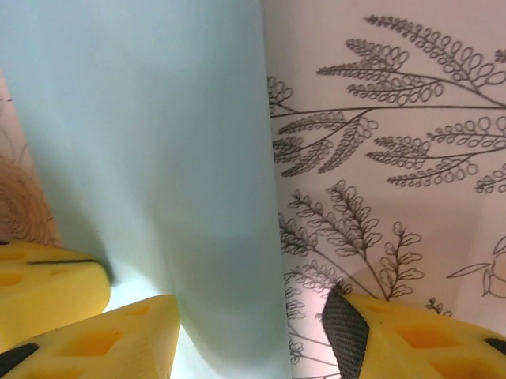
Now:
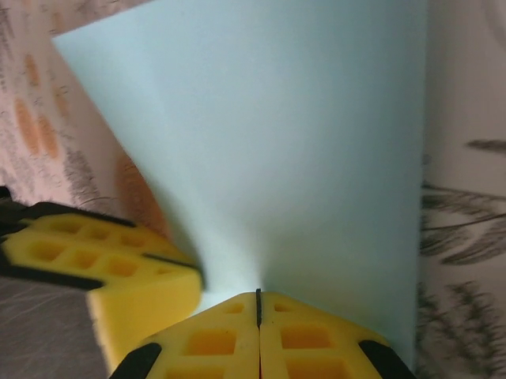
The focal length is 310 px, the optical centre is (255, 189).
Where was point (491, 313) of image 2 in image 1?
[357, 200]
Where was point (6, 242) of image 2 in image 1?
out of view
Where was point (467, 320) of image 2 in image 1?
[343, 214]
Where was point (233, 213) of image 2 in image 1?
[129, 186]
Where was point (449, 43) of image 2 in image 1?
out of view
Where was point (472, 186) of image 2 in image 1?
[325, 105]
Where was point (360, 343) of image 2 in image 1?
on the gripper
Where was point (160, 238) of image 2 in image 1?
[44, 245]
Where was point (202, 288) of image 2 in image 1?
[108, 284]
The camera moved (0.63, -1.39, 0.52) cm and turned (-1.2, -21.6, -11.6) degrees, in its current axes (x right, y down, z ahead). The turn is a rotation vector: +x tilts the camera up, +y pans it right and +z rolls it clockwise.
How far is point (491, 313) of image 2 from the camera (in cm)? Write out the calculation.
In image 1: (357, 200)
Lens distortion: small
With the camera's turn undone = (357, 200) rotated by (1.2, 21.6, 11.6) degrees = (507, 234)
Parallax in y = 234 - 313 = -79 px
Pixels from centre = 234 - 189 = 45 px
Depth = (focal length * move down - pixels from centre * move ahead) / parallax = (310 * (-1.39) - 45 * 0.52) / (-79) = (-430.9 - 23.4) / (-79) = -454.3 / (-79) = 5.8 cm
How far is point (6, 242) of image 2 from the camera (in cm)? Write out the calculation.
In image 1: out of view, so can't triangulate
Depth by eye: about 9.5 cm
